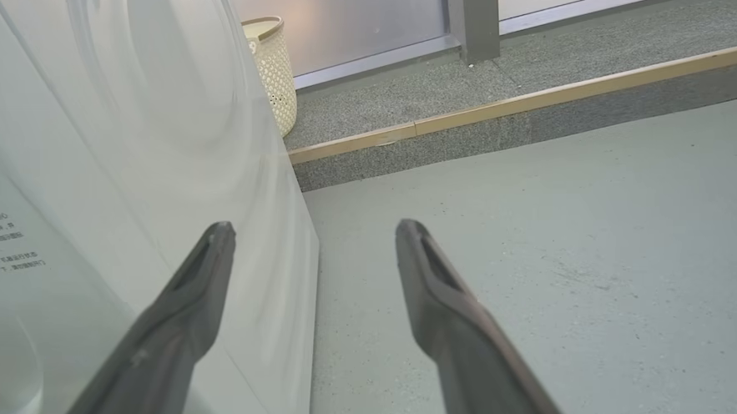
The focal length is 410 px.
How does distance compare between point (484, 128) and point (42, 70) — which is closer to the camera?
point (42, 70)

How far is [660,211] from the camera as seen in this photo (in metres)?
0.771

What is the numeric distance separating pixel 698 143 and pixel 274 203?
85.2 cm

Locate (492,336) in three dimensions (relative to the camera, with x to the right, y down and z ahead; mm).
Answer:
(24, 25, 85)

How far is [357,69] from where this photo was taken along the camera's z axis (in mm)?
1133

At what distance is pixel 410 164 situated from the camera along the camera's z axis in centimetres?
101.4

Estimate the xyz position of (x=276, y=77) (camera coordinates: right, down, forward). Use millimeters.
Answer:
(-210, -295, 900)

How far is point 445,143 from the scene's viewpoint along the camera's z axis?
0.985 m

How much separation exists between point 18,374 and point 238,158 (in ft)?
0.964

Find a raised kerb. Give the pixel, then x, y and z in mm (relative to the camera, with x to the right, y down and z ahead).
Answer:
(533,96), at (357, -243, 932)

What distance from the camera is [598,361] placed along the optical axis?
23.38 inches

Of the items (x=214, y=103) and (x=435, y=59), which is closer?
(x=214, y=103)

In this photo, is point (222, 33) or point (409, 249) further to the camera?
point (222, 33)

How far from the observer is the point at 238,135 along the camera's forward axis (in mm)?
489

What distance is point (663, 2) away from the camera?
43.13 inches

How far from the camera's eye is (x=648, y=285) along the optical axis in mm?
664

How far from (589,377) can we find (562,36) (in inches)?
34.91

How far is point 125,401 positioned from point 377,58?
1184 mm

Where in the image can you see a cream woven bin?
(272, 72)
